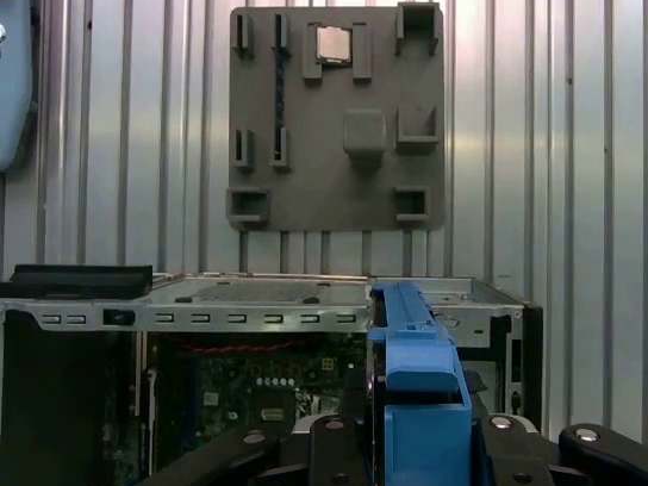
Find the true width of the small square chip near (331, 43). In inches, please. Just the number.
1.2

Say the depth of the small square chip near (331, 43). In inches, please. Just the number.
17.6

